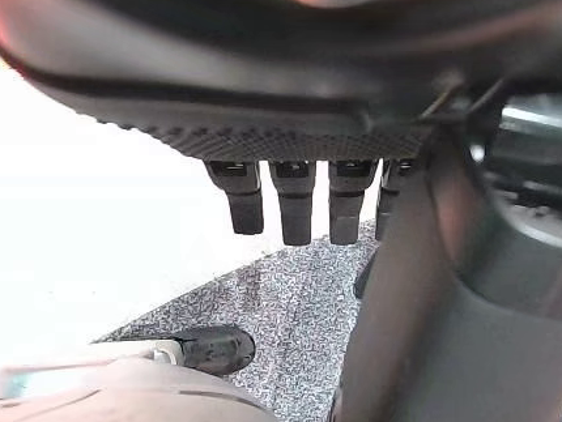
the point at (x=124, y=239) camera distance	613 millimetres
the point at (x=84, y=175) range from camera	635 millimetres
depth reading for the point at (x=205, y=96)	67 millimetres
